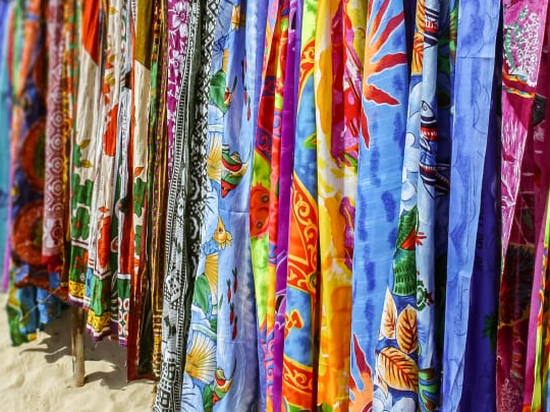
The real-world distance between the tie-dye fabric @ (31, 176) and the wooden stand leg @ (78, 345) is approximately 2.1 ft.
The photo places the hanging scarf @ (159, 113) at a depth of 7.2 ft.
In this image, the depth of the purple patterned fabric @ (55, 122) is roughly 8.9 ft.
